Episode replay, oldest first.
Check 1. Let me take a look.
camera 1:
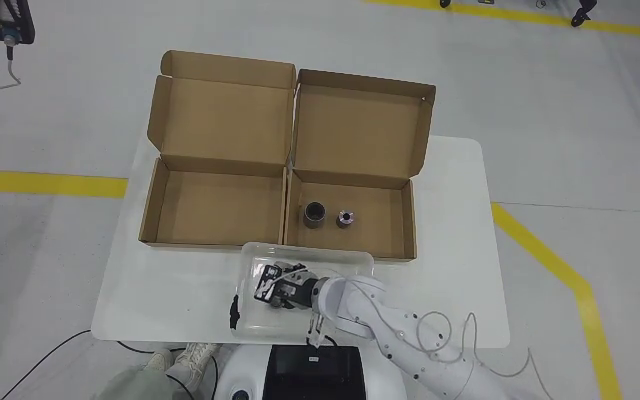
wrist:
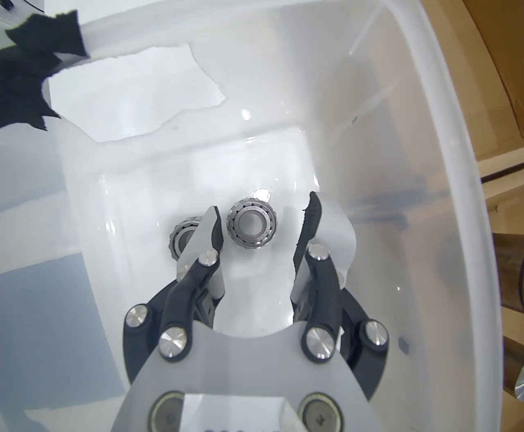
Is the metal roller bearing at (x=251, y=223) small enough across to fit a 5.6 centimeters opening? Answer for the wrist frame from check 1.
Yes
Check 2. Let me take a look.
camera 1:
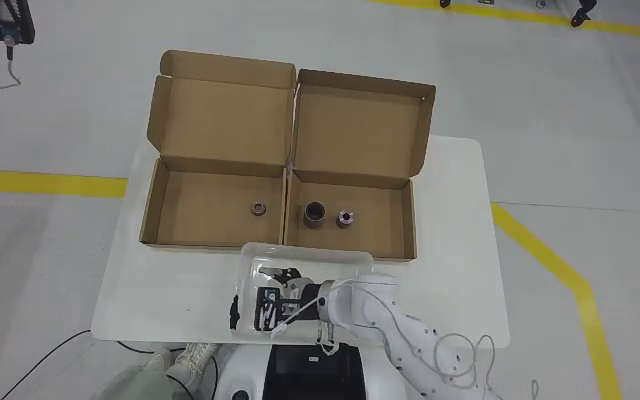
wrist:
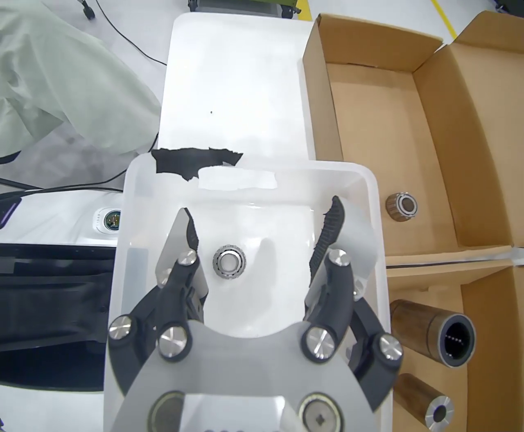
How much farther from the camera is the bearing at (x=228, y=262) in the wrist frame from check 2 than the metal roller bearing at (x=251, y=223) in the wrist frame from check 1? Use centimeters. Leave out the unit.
7.7
